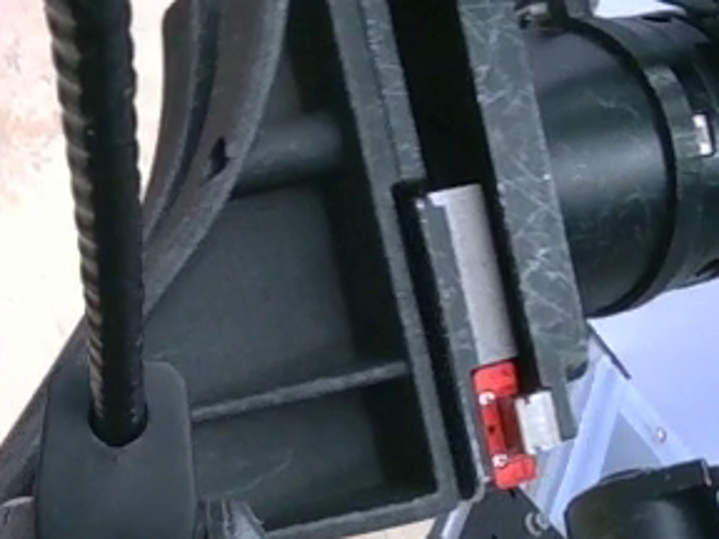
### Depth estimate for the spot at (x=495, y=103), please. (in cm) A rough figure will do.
Somewhere near 17 cm.

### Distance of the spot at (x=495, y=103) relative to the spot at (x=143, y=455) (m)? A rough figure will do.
Around 0.08 m.

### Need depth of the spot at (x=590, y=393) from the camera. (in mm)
The spot at (x=590, y=393) sits about 754 mm away.

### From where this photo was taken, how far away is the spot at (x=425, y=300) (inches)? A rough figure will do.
7 in from the camera.

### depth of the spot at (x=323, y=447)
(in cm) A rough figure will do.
The camera is 18 cm from the spot at (x=323, y=447).

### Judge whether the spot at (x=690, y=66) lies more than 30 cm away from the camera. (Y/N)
N.

